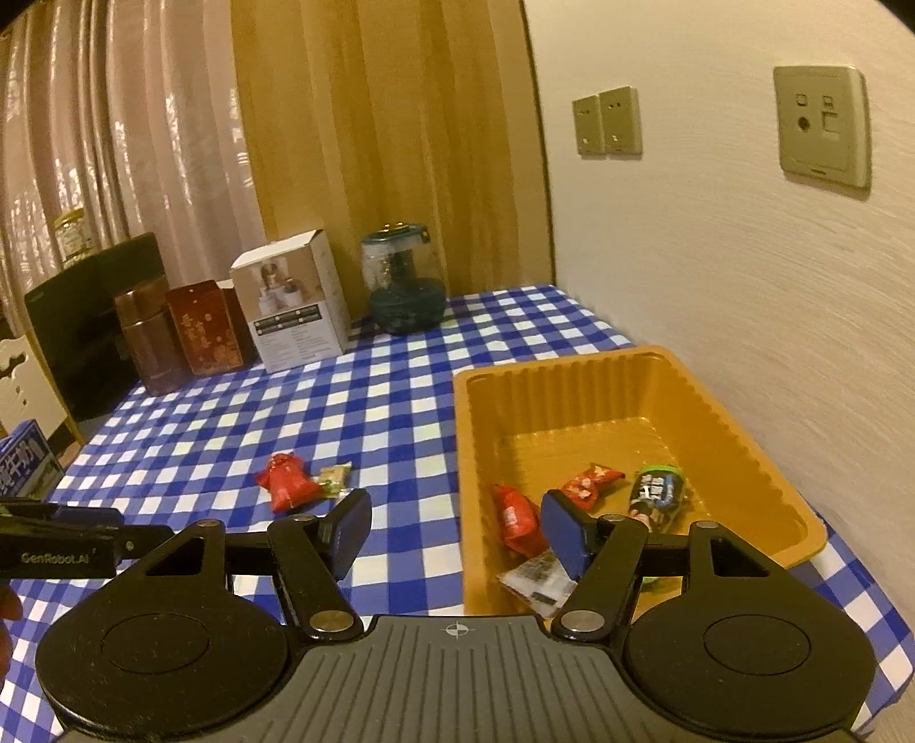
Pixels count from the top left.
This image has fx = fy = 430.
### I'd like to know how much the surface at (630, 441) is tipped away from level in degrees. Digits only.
1

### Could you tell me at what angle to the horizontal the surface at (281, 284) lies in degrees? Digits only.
89

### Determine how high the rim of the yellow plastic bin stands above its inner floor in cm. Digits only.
6.7

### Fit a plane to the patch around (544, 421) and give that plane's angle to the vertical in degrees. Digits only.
17

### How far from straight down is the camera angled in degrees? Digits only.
62

